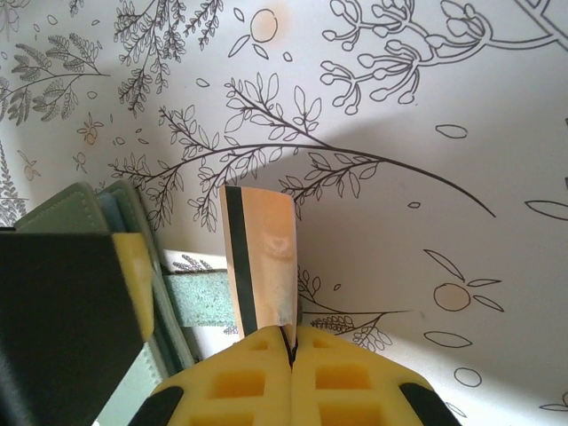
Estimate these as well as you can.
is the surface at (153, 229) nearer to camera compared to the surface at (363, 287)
No.
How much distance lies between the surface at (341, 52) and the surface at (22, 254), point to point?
3 inches.
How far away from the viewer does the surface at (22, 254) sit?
3 inches.
